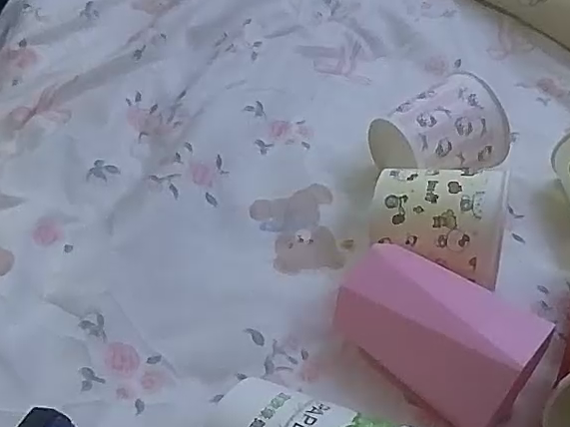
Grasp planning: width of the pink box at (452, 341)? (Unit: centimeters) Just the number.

5.7

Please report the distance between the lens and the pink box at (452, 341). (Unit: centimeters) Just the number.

26.4

